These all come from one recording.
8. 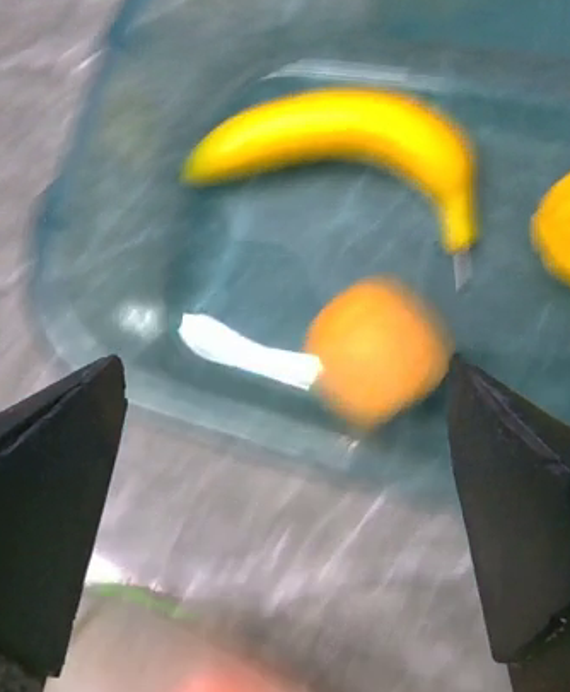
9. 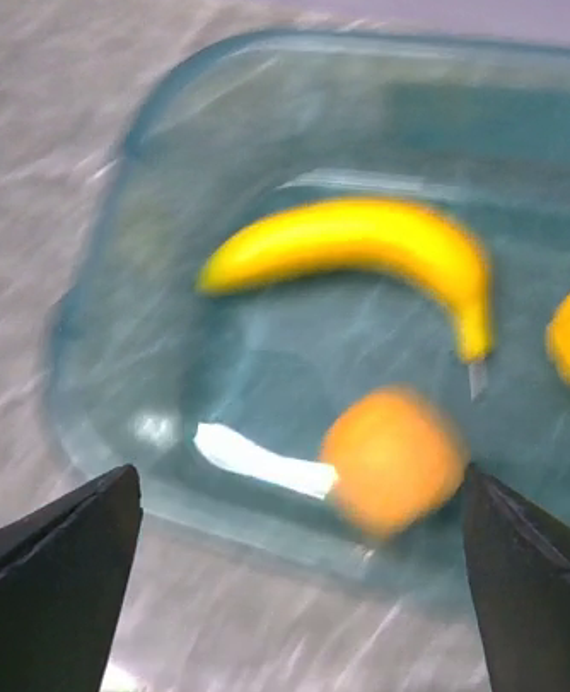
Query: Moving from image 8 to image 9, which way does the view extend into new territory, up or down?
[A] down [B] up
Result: B
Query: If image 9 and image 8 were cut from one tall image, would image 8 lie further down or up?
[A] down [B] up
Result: A
